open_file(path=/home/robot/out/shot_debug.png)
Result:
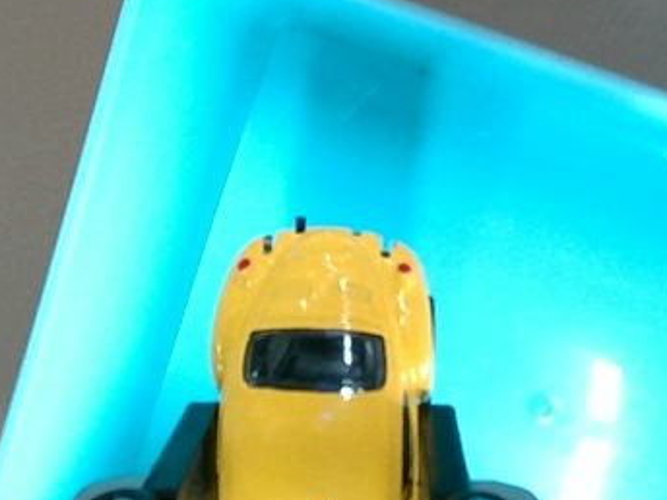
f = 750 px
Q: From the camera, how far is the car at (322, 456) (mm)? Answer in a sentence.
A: I'd say 143 mm.
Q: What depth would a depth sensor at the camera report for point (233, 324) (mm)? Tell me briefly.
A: Maybe 157 mm.
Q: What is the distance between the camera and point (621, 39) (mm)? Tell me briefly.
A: 264 mm from the camera.
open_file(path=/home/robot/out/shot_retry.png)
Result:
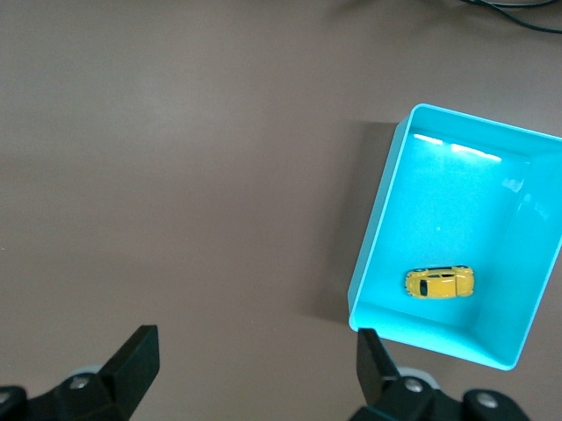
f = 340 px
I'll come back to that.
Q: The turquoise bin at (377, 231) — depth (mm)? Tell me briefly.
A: Maybe 460 mm.
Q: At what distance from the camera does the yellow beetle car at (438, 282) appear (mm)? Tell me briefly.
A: Around 526 mm.
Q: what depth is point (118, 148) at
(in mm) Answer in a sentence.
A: The camera is 566 mm from point (118, 148).
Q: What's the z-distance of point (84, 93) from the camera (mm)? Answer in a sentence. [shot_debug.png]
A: It's roughly 315 mm from the lens.
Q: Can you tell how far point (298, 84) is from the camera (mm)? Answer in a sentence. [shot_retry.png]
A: I'd estimate 537 mm.
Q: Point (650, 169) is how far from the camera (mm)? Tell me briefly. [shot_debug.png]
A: 271 mm from the camera.
